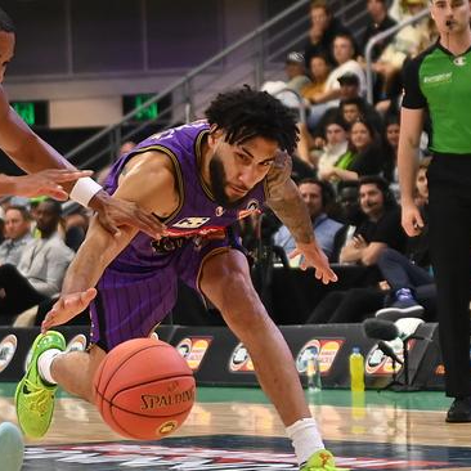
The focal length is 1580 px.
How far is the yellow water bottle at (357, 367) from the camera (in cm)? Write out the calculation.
Endpoints: (357, 347), (357, 392)
Real size: about 31.8 cm
Size in the image = 392 - 347 = 45 px
Depth = focal length * real size / size in the image = 1580 * 31.8 / 45 = 1116.5 cm
